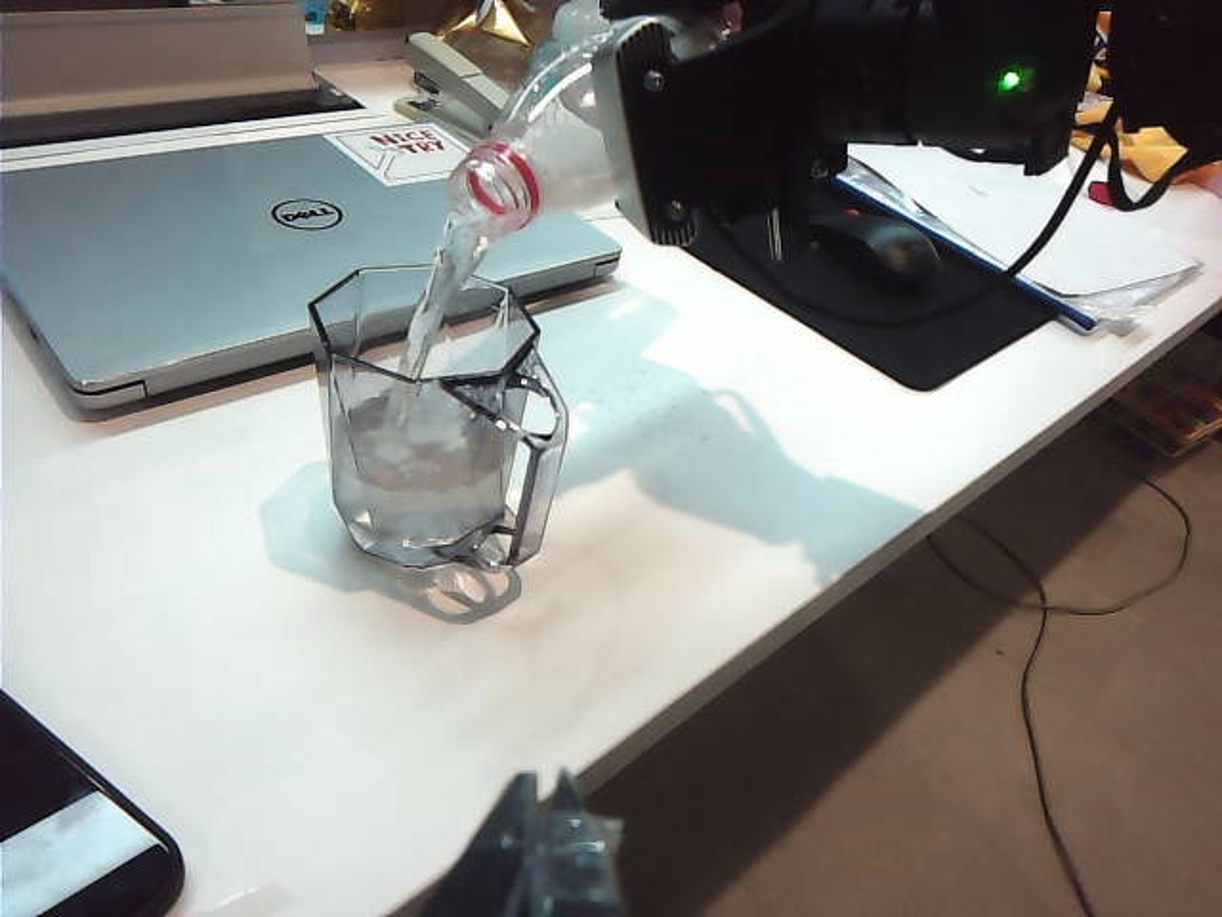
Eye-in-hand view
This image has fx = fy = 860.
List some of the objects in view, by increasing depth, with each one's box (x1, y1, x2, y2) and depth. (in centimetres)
1. black smartphone: [0, 692, 183, 917]; 24.6 cm
2. clear glass mug: [309, 266, 567, 569]; 31.8 cm
3. silver Dell laptop: [0, 132, 619, 407]; 44.6 cm
4. black mouse pad: [689, 183, 1054, 392]; 58.0 cm
5. black computer mouse: [810, 210, 941, 288]; 62.0 cm
6. gray stapler: [395, 32, 508, 139]; 69.4 cm
7. white paper sheet: [850, 145, 1197, 296]; 75.5 cm

